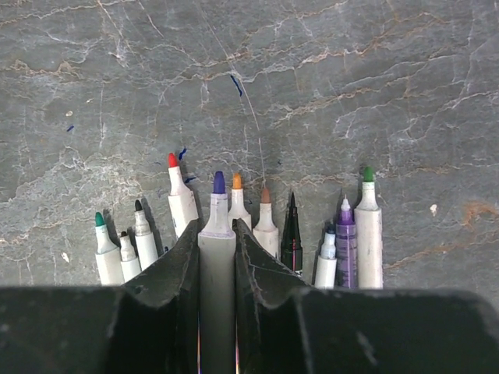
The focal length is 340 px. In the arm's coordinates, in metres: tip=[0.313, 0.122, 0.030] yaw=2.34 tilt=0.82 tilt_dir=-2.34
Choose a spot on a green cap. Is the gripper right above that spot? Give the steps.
Green cap: at (98, 214)
Where the gripper would land: (218, 225)
Gap right in the picture ≈ -0.061 m
Gap up in the picture ≈ 0.002 m
Picture right, in the arm's axes = (cos(yaw), sin(yaw)) = (cos(2.34), sin(2.34)) = (-0.696, 0.718)
Picture up, in the arm's axes = (-sin(yaw), cos(yaw)) = (-0.718, -0.696)
Move = gap right · picture right + gap up · picture up = -0.061 · (-0.696, 0.718) + 0.002 · (-0.718, -0.696) = (0.041, -0.045) m
Target = tip + move = (0.313, 0.122) + (0.041, -0.045) = (0.354, 0.077) m
Distance to move = √(0.041² + (-0.045)²) = 0.061 m
Lined up (within 0.02 m)? 0.061 ≥ 0.02, so no
